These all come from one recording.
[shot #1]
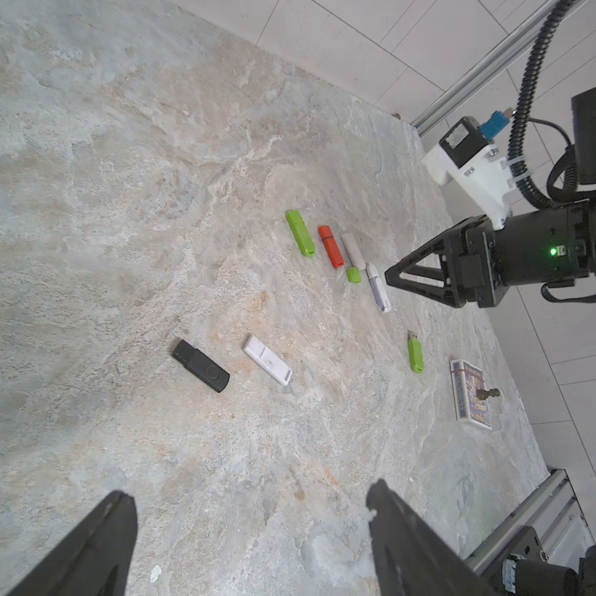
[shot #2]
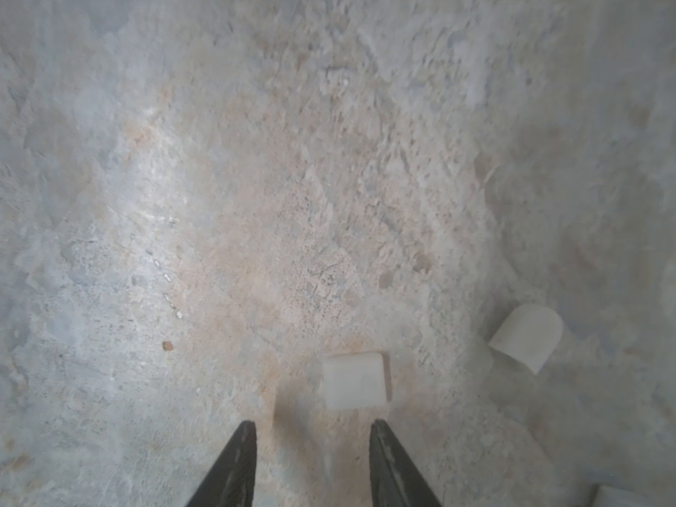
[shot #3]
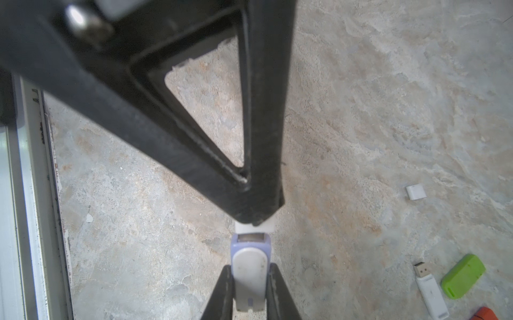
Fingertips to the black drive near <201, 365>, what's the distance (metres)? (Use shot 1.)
approx 0.188 metres

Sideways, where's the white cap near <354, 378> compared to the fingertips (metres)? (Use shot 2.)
Estimate: 0.015 metres right.

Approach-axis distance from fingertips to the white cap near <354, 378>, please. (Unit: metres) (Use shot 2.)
About 0.014 metres.

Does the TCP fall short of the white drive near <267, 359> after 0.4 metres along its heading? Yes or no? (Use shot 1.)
No.

